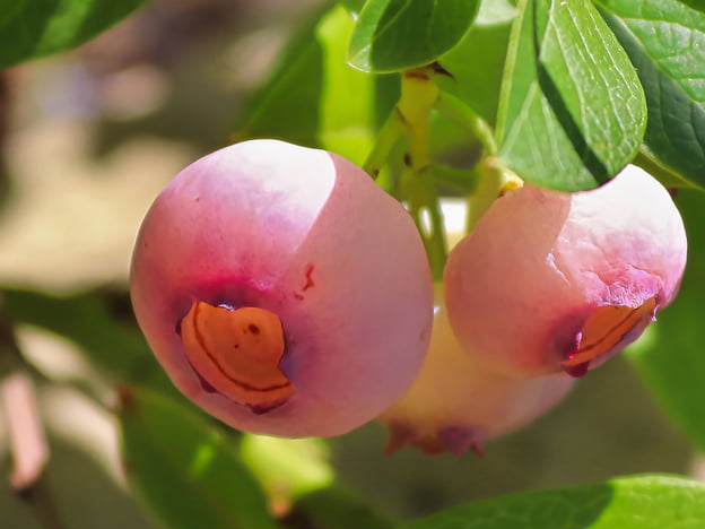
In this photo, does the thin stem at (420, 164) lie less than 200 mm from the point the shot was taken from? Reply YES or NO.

YES

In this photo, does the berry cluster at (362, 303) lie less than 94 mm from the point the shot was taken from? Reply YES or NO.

YES

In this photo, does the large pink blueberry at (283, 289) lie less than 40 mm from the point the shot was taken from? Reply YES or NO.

NO

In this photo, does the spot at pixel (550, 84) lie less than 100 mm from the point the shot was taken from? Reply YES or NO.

YES

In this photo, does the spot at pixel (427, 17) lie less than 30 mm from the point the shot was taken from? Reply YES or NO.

NO

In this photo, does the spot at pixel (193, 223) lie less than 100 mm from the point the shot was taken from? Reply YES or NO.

YES

